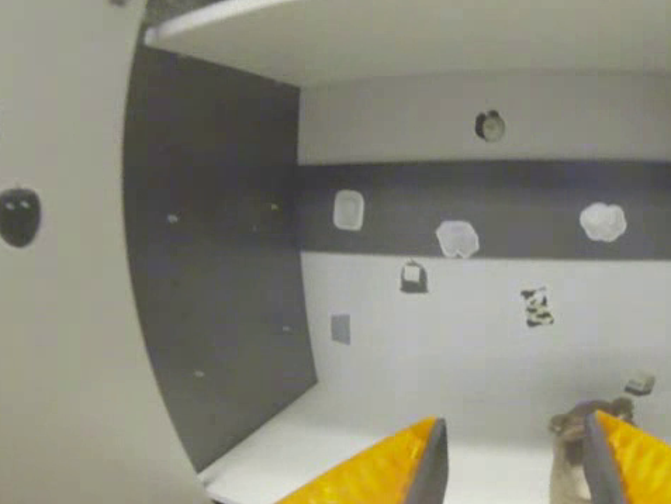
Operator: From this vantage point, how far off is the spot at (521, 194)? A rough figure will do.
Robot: 18 in
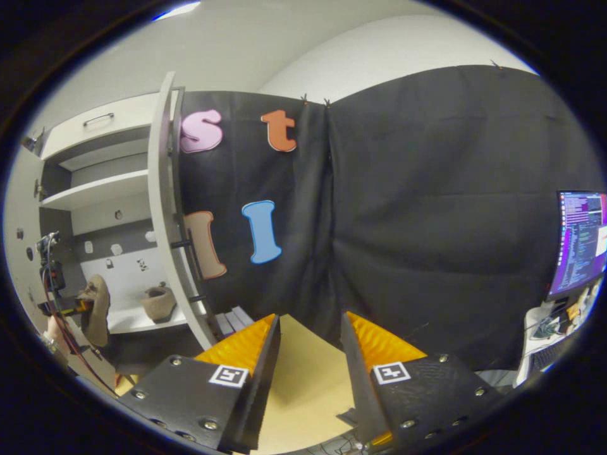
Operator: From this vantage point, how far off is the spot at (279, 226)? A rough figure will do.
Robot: 38 in
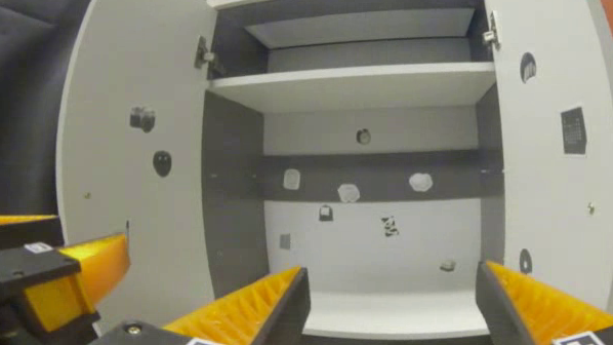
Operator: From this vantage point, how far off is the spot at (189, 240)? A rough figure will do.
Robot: 19 in
